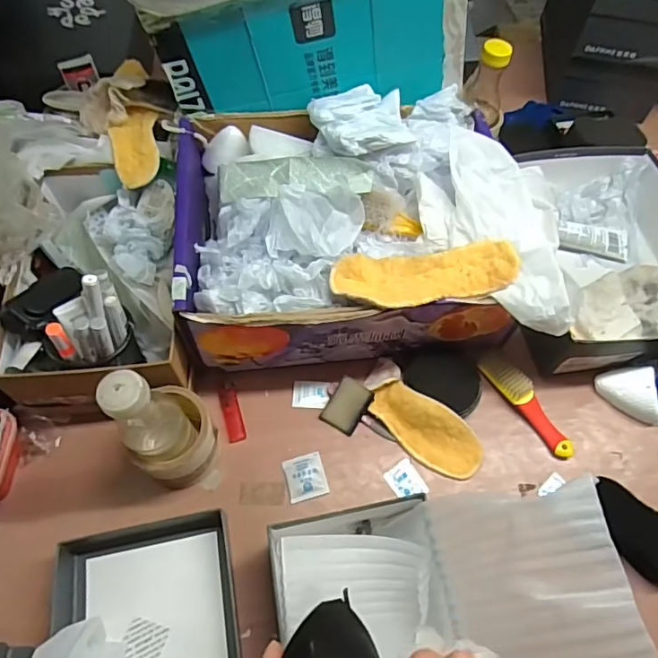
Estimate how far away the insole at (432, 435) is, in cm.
62.7
